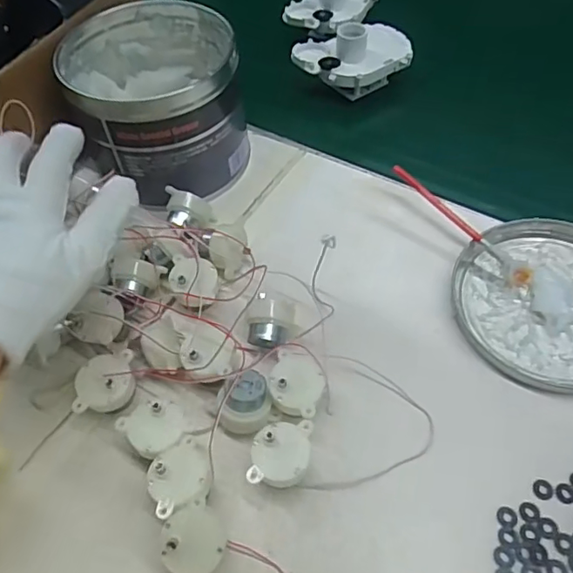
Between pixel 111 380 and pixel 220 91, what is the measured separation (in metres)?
0.21

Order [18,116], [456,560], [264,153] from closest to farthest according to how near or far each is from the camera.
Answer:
[456,560], [18,116], [264,153]

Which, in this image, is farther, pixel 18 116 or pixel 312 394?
pixel 18 116

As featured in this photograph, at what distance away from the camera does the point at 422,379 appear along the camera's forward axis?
34.4cm

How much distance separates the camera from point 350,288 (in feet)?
1.25

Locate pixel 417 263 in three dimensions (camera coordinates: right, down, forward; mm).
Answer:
(92, -16, 390)

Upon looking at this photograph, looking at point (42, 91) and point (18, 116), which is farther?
point (42, 91)

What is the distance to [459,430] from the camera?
12.72 inches

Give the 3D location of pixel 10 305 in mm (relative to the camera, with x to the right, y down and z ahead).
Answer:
(-132, 9, 266)

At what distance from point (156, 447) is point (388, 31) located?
419mm

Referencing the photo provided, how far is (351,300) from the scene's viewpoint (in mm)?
376

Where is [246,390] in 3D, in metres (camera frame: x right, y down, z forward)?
(-0.023, 0.059, 0.317)

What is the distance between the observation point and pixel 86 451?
1.080ft

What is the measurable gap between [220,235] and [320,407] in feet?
0.45

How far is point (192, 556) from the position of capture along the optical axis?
0.27 metres

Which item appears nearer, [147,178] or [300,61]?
[147,178]

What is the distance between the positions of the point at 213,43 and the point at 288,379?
0.950 feet

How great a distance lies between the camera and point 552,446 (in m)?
0.32

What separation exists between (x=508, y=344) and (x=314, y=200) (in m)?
0.18

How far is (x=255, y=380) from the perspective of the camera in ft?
1.05

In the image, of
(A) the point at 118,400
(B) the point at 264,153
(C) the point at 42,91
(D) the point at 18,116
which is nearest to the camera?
(A) the point at 118,400

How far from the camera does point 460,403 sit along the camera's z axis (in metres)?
0.33

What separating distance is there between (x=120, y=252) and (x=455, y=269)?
9.13 inches
